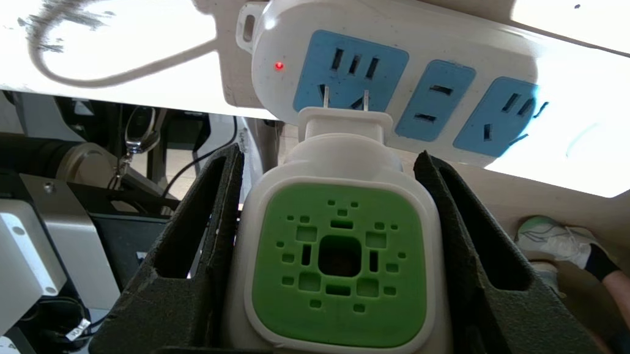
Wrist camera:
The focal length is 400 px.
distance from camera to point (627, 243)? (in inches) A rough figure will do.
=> Approximately 52 inches.
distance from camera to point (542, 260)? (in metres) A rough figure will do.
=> Approximately 1.26 metres.
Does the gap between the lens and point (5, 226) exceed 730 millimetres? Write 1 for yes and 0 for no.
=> 0
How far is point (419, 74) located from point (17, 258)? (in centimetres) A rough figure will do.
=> Approximately 42 centimetres.
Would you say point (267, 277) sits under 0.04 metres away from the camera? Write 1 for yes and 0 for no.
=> 0
